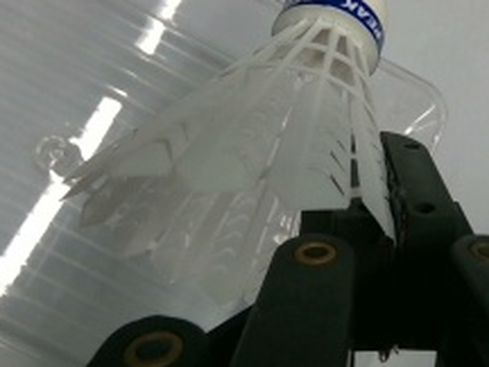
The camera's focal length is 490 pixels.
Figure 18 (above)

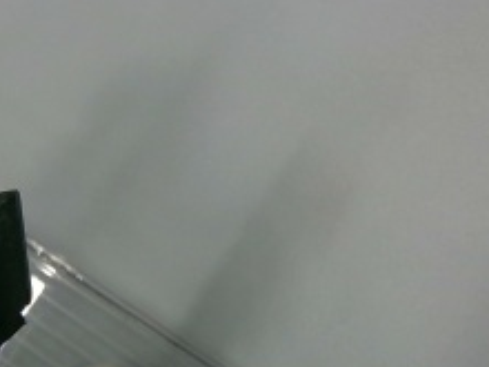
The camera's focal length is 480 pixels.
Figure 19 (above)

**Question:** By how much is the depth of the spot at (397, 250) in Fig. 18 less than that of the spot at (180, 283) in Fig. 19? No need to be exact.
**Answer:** 5 inches.

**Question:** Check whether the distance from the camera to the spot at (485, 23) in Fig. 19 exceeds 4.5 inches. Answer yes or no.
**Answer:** Yes.

